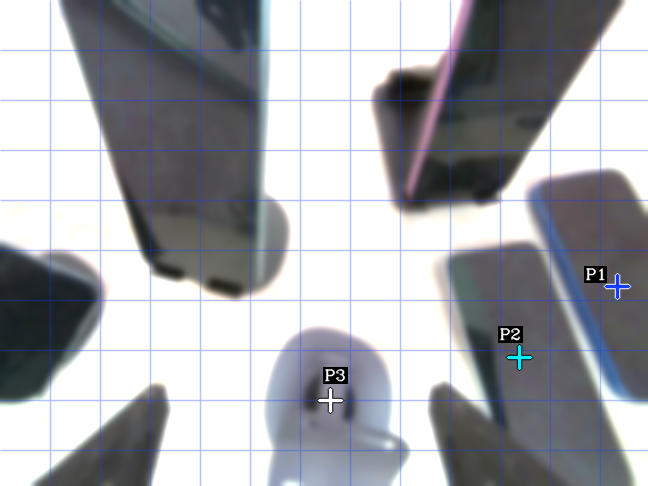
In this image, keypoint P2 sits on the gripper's right.
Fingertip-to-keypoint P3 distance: 8.2 cm.
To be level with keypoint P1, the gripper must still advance 9.0 cm.
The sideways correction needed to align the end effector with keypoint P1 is 22.2 cm to the right.
